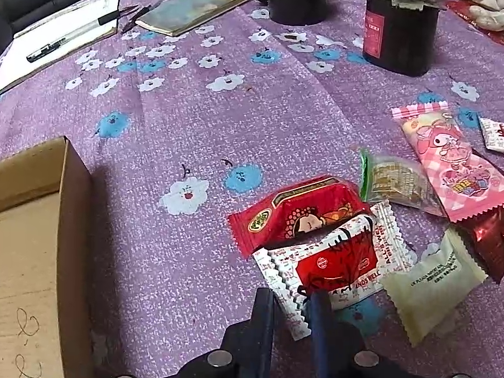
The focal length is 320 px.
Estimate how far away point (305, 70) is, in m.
0.21
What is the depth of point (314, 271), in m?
0.13
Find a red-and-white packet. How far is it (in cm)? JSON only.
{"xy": [468, 186], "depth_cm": 13.7}
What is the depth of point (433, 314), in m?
0.13
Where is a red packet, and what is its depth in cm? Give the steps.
Location: (320, 202)
Opposite edges: (232, 234), (356, 191)
Span in the image = √((356 − 232)² + (234 − 191)²) = 131 px
Real span ≈ 6.1 cm
Distance from the camera = focal length × real span ÷ span in the image = 320 × 6.1 ÷ 131 = 14.9 cm
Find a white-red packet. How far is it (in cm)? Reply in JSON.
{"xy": [346, 265], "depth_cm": 13.2}
